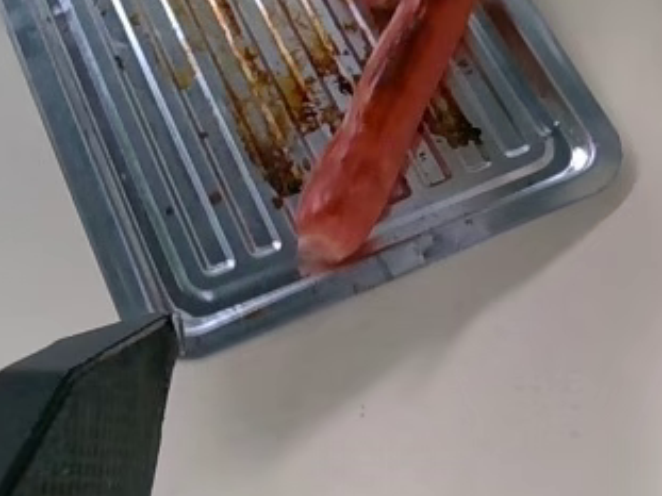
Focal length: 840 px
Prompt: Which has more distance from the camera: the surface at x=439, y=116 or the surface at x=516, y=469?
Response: the surface at x=439, y=116

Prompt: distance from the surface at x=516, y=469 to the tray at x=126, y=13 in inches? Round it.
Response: 7 inches

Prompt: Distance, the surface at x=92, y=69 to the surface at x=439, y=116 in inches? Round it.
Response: 4 inches

